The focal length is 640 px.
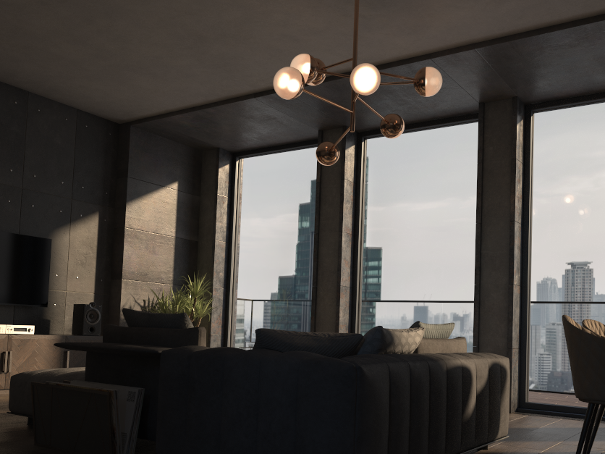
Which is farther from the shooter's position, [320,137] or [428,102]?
[320,137]

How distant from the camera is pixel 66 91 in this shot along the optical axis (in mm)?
6822

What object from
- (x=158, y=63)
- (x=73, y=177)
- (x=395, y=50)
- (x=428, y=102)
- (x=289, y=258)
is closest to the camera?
(x=395, y=50)

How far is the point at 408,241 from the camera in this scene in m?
6.98

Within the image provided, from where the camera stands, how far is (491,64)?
219 inches

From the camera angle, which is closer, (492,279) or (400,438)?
(400,438)

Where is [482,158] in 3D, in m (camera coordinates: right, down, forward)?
(1.76, -0.67, 6.33)

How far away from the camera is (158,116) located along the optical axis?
7.41 metres

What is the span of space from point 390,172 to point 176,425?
4.86m

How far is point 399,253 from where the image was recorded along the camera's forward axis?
7019 mm

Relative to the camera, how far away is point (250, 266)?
8223 millimetres

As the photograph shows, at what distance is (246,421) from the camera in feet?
8.77

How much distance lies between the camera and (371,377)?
249cm

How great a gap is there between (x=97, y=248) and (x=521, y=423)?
4938 mm

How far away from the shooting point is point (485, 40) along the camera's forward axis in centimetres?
525

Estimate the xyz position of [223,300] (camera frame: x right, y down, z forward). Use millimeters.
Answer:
(-1029, 951, 8273)

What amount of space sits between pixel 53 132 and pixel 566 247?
5405mm

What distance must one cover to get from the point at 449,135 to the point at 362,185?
3.71 feet

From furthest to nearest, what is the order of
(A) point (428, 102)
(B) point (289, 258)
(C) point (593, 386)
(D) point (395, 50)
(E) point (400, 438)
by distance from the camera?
1. (B) point (289, 258)
2. (A) point (428, 102)
3. (D) point (395, 50)
4. (C) point (593, 386)
5. (E) point (400, 438)

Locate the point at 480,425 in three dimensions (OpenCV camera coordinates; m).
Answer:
(1.00, 1.11, 3.47)

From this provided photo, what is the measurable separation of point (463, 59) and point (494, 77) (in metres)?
0.50

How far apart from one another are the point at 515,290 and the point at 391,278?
1.47 metres

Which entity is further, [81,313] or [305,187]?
[305,187]
